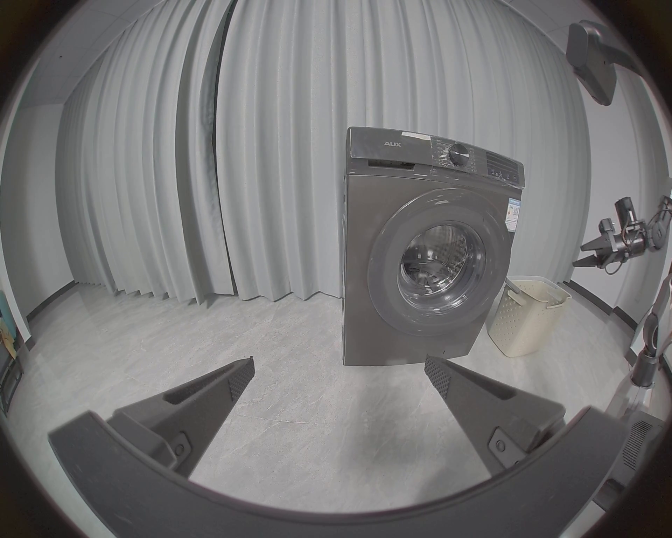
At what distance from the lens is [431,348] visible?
2.154 feet

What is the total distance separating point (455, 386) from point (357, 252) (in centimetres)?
45.1

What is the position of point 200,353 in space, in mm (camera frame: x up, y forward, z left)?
(-422, 719, 660)

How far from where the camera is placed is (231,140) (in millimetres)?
783

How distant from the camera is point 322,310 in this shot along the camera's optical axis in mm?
1093

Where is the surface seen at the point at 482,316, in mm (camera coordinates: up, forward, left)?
(-193, 591, -590)

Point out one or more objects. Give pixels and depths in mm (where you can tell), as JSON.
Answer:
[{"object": "basket", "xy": [529, 316]}, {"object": "machine", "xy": [365, 280], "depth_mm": 535}]

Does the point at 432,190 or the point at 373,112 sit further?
the point at 373,112

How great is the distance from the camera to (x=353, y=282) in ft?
1.77

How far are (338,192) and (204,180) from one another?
2.486ft

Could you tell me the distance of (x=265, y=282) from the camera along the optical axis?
1123 millimetres

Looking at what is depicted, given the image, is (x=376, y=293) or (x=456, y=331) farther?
(x=456, y=331)

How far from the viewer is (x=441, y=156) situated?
38.2 centimetres

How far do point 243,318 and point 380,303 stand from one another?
84.4 cm

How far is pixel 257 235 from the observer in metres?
1.00

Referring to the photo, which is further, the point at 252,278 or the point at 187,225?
the point at 252,278

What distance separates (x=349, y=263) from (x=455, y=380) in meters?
0.46

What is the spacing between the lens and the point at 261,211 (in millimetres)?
926
